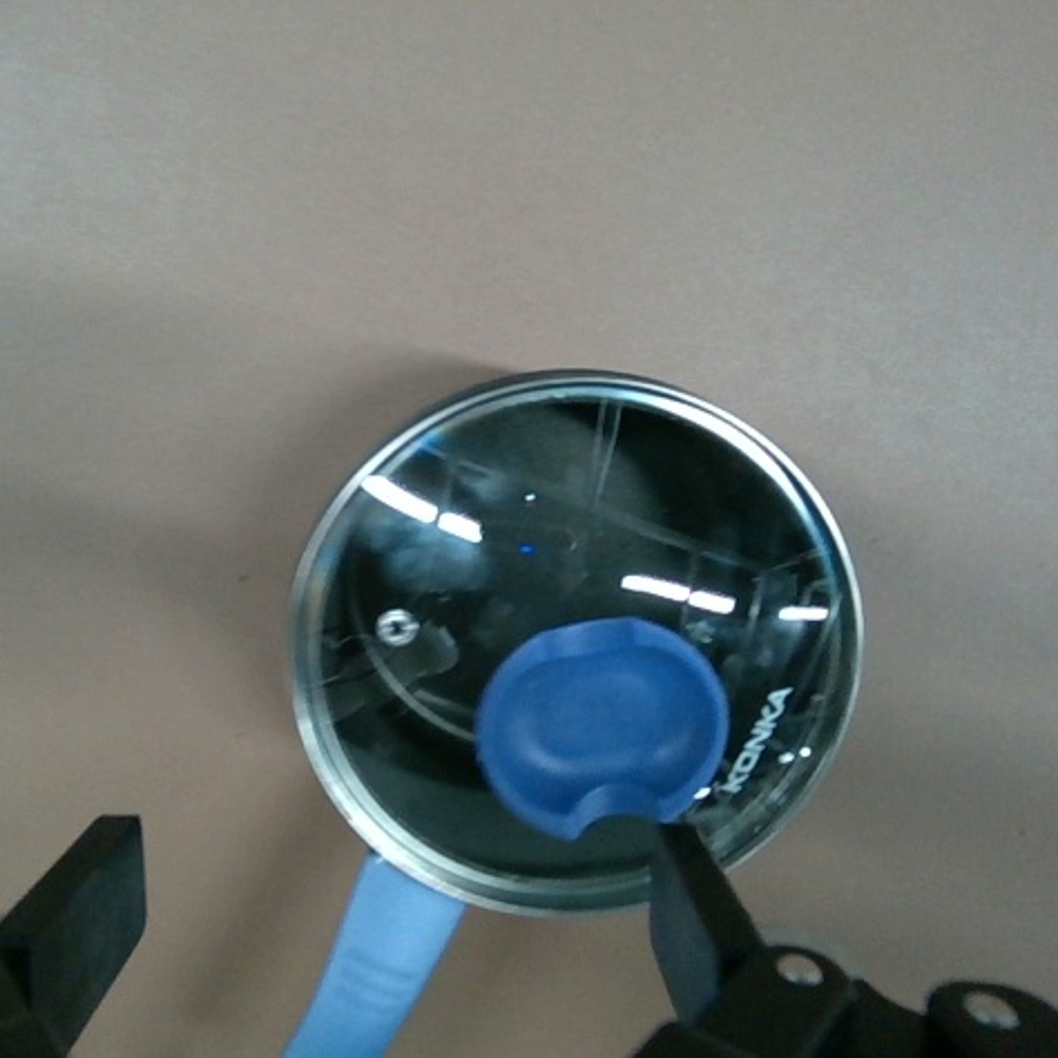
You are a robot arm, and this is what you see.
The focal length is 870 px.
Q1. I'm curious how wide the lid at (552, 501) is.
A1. 172 mm

